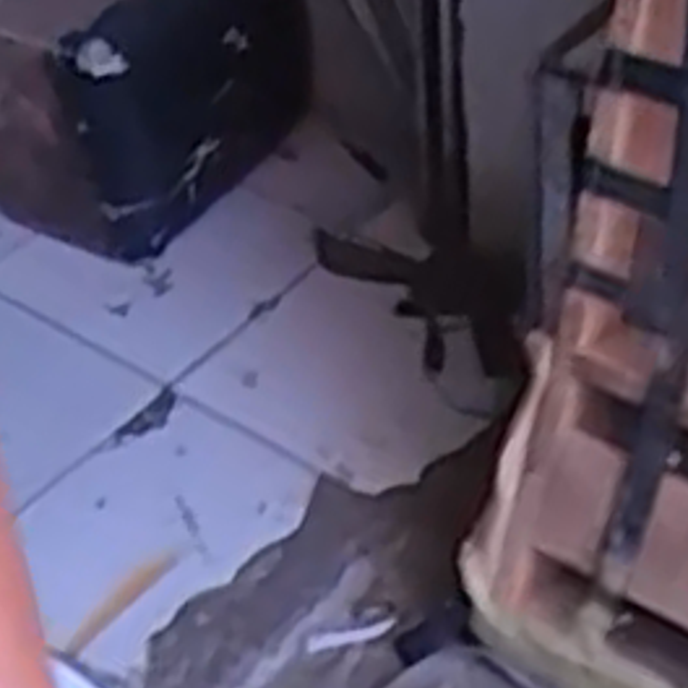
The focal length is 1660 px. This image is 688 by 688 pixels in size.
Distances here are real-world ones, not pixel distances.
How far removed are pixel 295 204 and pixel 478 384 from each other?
1.130 feet

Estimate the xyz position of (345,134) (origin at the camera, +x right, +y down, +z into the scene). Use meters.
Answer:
(0.001, -0.230, 1.820)

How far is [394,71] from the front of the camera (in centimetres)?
169.9

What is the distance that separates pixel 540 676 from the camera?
52.16 inches

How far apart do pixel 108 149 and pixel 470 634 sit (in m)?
0.596

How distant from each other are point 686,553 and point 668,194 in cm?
27.6

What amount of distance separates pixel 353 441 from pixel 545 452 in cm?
25.6

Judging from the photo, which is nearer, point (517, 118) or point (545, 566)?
point (545, 566)

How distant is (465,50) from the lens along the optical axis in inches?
61.18

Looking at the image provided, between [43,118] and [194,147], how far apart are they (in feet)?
0.554

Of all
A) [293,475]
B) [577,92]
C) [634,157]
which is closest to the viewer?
[634,157]

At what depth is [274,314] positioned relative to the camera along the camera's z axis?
1662mm

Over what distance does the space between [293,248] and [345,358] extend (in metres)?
0.165

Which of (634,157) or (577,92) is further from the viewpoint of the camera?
(577,92)

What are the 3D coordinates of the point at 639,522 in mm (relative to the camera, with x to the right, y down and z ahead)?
(219, 133, 1267)

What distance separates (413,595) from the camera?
1.411 m

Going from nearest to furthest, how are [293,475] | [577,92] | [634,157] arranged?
1. [634,157]
2. [577,92]
3. [293,475]

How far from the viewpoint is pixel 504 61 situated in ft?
4.936

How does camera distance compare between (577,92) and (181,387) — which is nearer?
(577,92)

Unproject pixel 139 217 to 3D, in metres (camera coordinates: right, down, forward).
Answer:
(-0.210, -0.130, 1.685)

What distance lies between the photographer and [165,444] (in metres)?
1.554

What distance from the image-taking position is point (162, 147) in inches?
65.76

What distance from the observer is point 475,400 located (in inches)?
60.52
